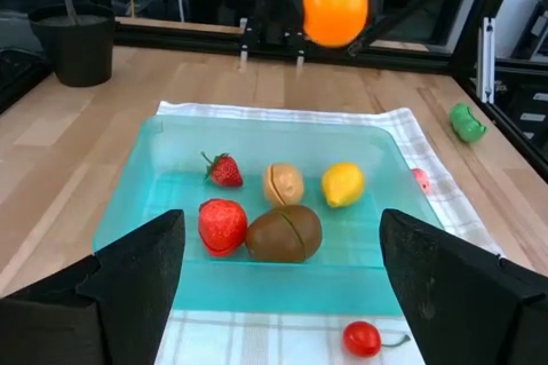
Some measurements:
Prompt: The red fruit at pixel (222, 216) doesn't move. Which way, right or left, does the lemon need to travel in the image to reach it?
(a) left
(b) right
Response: a

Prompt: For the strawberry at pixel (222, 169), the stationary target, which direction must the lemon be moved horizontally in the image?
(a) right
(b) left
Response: b

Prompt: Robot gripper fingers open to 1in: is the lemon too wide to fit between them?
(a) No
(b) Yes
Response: b

